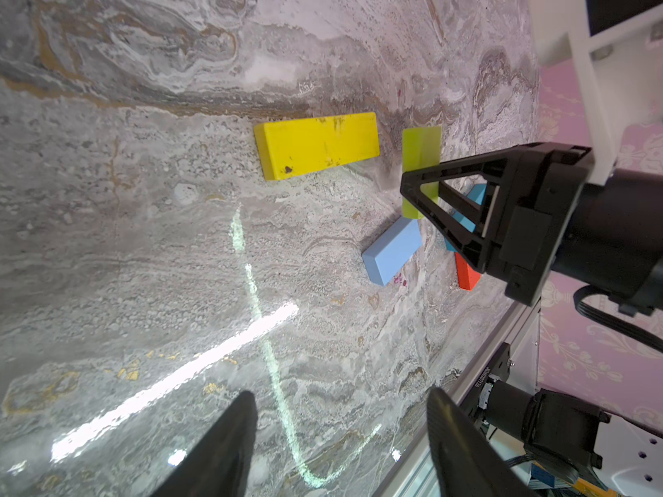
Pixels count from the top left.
Which is farther from the spot the photo was taken from, the surface at (445,141) or the surface at (572,57)?
[A] the surface at (572,57)
[B] the surface at (445,141)
-> [B]
What depth does the camera see the surface at (155,89) at?
[A] 13 cm
[B] 94 cm
[C] 25 cm
[D] 48 cm
-> [A]
Would you say the surface at (129,30) is behind the surface at (165,341), depth-wise, from the camera's view?
[A] Yes
[B] No
-> [B]
Need the closer of the surface at (68,66) and the surface at (535,202) to the camera.
[A] the surface at (68,66)
[B] the surface at (535,202)
-> [A]
